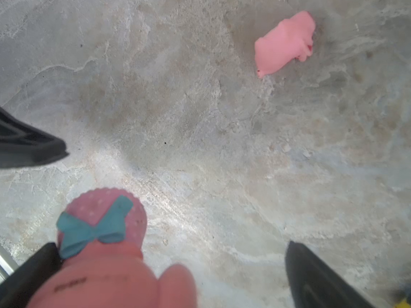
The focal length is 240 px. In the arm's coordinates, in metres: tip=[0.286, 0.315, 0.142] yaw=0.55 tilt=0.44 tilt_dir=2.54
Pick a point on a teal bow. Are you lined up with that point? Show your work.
Teal bow: pixel (113, 227)
Spot straight below the gripper: (178, 256)
Gap right in the picture ≈ -0.021 m
Gap up in the picture ≈ 0.013 m
Picture right, in the arm's axes = (cos(yaw), sin(yaw)) = (cos(0.55), sin(0.55)) = (0.853, 0.523)
Picture up, in the arm's axes = (-sin(yaw), cos(yaw)) = (-0.523, 0.853)
Move = gap right · picture right + gap up · picture up = -0.021 · (0.853, 0.523) + 0.013 · (-0.523, 0.853) = (-0.025, 0.000) m
Goal = tip + move = (0.286, 0.315) + (-0.025, 0.000) = (0.261, 0.315) m
Length of the move = √((-0.025)² + 0.000²) = 0.025 m
Lined up (within 0.02 m)? 0.025 ≥ 0.02, so no
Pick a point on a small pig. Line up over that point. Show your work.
Small pig: pixel (285, 43)
Spot straight below the gripper: (178, 256)
Gap right in the picture ≈ 0.059 m
Gap up in the picture ≈ 0.095 m
Picture right, in the arm's axes = (cos(yaw), sin(yaw)) = (cos(0.55), sin(0.55)) = (0.853, 0.523)
Picture up, in the arm's axes = (-sin(yaw), cos(yaw)) = (-0.523, 0.853)
Move = gap right · picture right + gap up · picture up = 0.059 · (0.853, 0.523) + 0.095 · (-0.523, 0.853) = (0.001, 0.112) m
Goal = tip + move = (0.286, 0.315) + (0.001, 0.112) = (0.287, 0.427) m
Length of the move = √(0.001² + 0.112²) = 0.112 m
Already lined up (within 0.02 m)? 0.112 ≥ 0.02, so no
